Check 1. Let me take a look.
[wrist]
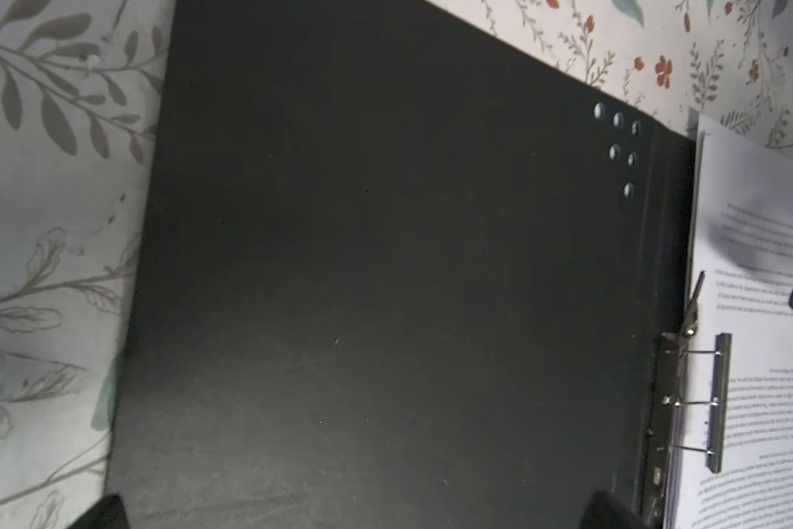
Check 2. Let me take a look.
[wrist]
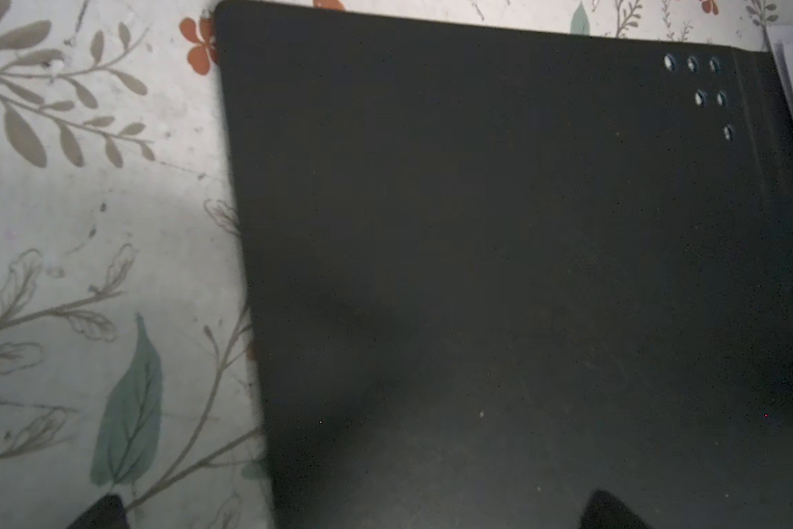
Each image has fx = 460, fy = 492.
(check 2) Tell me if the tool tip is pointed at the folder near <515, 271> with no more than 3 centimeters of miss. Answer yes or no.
No.

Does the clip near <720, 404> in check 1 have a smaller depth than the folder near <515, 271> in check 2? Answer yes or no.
No.

